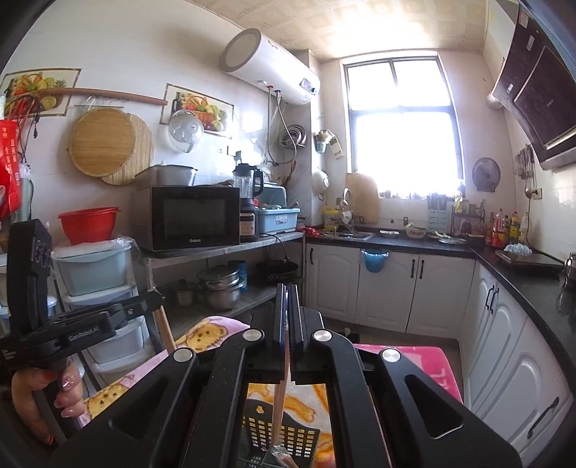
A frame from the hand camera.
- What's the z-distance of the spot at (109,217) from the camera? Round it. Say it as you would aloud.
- Sixty-four centimetres
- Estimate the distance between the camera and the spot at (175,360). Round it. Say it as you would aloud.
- Six centimetres
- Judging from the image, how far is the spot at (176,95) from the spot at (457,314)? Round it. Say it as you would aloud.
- Two hundred thirty-one centimetres
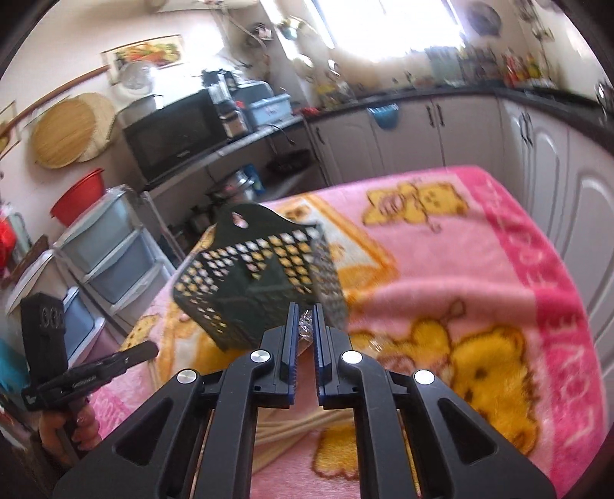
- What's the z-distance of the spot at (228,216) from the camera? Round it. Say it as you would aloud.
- Twenty-five centimetres
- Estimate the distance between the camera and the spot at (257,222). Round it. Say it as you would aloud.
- Twenty-four centimetres
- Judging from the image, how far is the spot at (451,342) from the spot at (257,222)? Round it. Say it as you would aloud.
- Twenty-four centimetres
